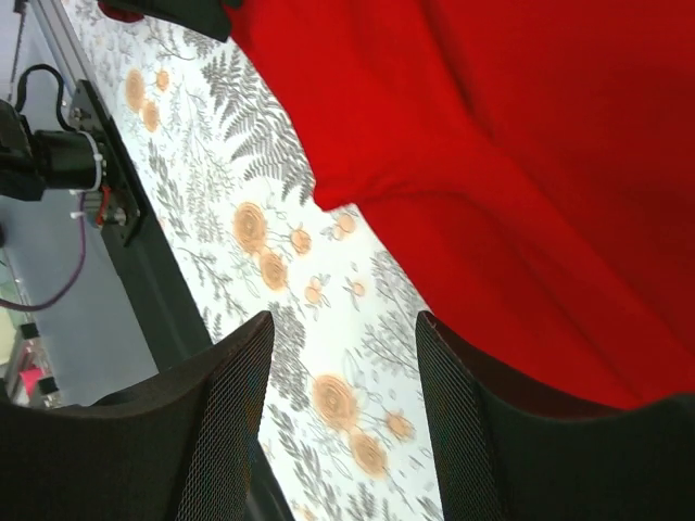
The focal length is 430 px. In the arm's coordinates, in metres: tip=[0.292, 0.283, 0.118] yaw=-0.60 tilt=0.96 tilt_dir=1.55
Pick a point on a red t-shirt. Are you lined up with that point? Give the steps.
Red t-shirt: at (507, 138)
Where the gripper would land if it went straight down: (456, 285)
Error right in the picture ≈ 0.025 m
Error up in the picture ≈ 0.070 m
Picture right, in the arm's axes = (cos(yaw), sin(yaw)) = (cos(-0.60), sin(-0.60)) = (0.825, -0.565)
Picture up, in the arm's axes = (-sin(yaw), cos(yaw)) = (0.565, 0.825)
Move = error right · picture right + error up · picture up = 0.025 · (0.825, -0.565) + 0.070 · (0.565, 0.825) = (0.060, 0.044) m
Target = tip + move = (0.292, 0.283) + (0.060, 0.044) = (0.352, 0.327) m
Length of the move = √(0.060² + 0.044²) = 0.074 m
Lined up (within 0.02 m)? 0.074 ≥ 0.02, so no
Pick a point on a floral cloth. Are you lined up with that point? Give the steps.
Floral cloth: at (211, 141)
Where the gripper would land if it went straight down: (456, 285)
Error right in the picture ≈ -0.222 m
Error up in the picture ≈ 0.096 m
Picture right, in the arm's axes = (cos(yaw), sin(yaw)) = (cos(-0.60), sin(-0.60)) = (0.825, -0.565)
Picture up, in the arm's axes = (-sin(yaw), cos(yaw)) = (0.565, 0.825)
Move = error right · picture right + error up · picture up = -0.222 · (0.825, -0.565) + 0.096 · (0.565, 0.825) = (-0.129, 0.205) m
Target = tip + move = (0.292, 0.283) + (-0.129, 0.205) = (0.163, 0.488) m
Length of the move = √((-0.129)² + 0.205²) = 0.242 m
Lined up (within 0.02 m)? 0.242 ≥ 0.02, so no
